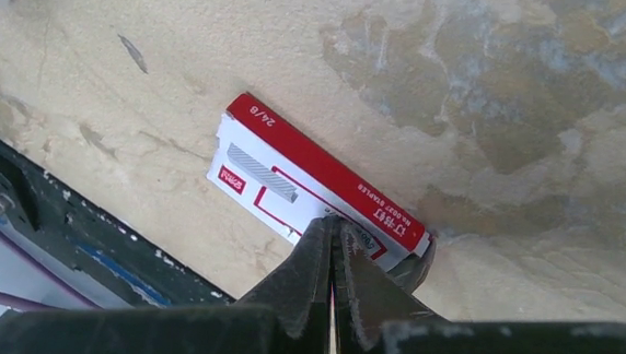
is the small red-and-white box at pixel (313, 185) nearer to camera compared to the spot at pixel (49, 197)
Yes
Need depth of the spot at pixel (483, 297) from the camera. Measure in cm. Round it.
15 cm
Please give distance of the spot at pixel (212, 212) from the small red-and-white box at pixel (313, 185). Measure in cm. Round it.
8 cm
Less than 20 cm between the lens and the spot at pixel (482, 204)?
Yes
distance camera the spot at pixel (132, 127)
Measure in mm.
198 mm
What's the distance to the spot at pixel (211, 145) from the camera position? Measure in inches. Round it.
7 in
